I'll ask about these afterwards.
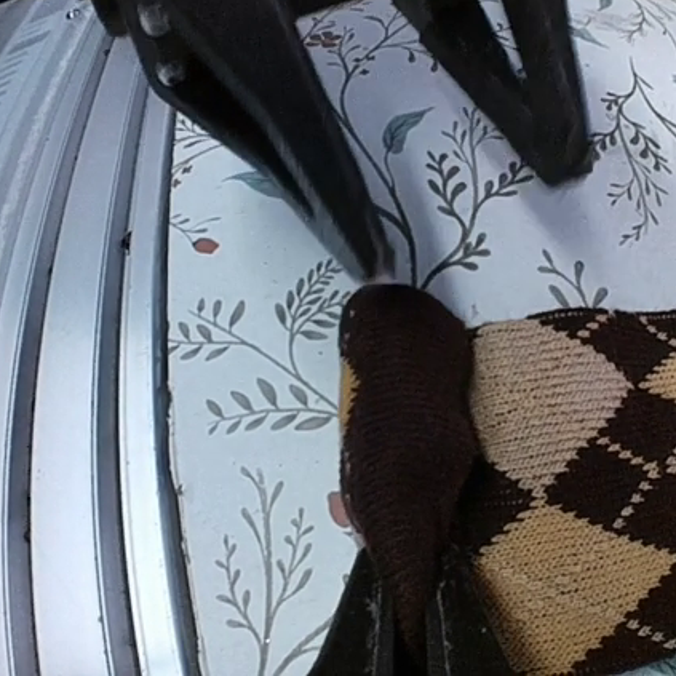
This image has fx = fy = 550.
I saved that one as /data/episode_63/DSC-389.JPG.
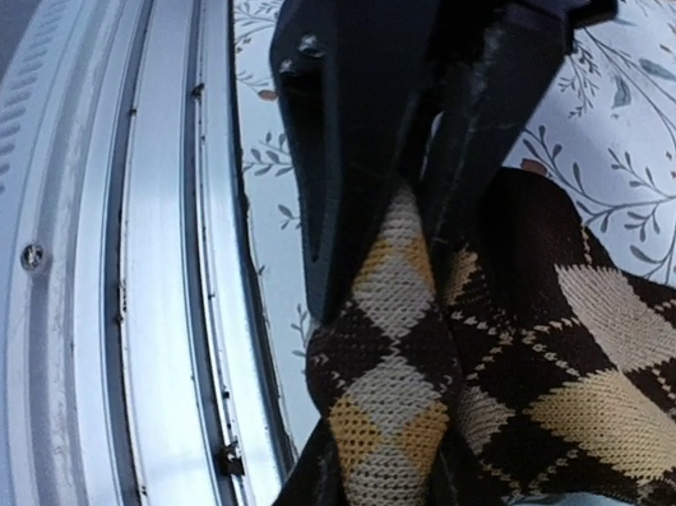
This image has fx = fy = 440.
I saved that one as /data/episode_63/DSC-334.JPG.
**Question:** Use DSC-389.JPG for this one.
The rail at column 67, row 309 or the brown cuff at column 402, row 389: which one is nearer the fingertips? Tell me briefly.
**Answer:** The nearer one: the brown cuff.

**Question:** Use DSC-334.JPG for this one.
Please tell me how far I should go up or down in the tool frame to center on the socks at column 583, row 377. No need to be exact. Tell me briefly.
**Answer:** Looks like 14 millimeters up.

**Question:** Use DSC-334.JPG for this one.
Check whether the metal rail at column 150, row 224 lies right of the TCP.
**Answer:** No.

